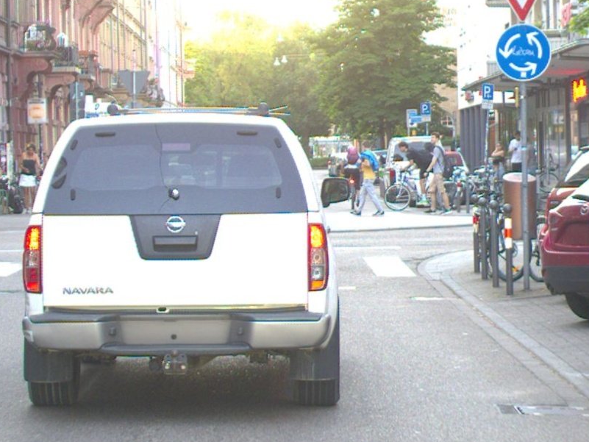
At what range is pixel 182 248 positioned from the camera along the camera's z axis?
13898mm

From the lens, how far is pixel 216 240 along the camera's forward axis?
13957 millimetres

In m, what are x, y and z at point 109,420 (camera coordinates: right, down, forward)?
(-1.06, 1.14, 14.52)

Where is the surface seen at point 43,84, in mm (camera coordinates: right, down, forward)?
(-7412, -4007, 74558)

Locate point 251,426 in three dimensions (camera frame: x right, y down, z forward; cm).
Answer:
(-24, 116, 1437)

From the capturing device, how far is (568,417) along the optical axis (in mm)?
15091

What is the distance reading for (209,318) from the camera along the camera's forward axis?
1403 cm

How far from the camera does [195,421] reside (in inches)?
578

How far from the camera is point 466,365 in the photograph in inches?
722

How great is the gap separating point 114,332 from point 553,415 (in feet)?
9.91

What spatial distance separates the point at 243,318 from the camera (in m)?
14.0

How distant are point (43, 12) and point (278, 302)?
6308 cm

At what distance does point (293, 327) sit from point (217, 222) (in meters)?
0.71

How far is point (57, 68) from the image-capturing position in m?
74.7

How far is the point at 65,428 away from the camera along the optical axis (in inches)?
558

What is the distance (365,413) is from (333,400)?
0.34m
